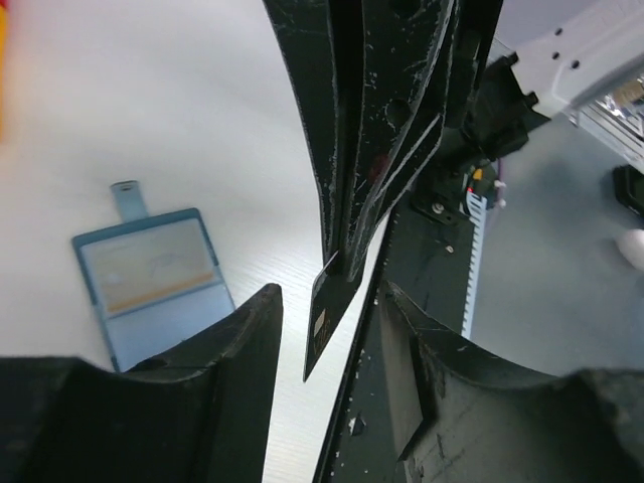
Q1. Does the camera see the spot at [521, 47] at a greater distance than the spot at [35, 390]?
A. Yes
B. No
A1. A

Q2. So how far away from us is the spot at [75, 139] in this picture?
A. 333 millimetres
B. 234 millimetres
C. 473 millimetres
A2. A

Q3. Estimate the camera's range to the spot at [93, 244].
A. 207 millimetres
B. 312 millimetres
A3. B

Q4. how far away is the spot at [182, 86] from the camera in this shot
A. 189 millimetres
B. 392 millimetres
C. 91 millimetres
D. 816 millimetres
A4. B

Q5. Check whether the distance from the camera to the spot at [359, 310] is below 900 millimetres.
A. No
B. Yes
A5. B

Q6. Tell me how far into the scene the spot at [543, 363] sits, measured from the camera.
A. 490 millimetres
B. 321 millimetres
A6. A

